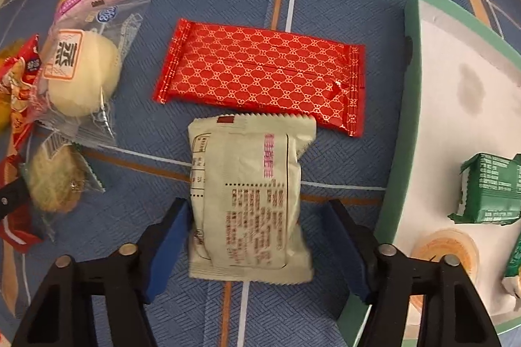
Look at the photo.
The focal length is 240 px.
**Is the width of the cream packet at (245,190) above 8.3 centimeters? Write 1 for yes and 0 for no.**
0

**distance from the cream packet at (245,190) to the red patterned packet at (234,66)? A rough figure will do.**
7 centimeters

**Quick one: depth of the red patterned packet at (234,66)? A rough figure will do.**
13 centimeters

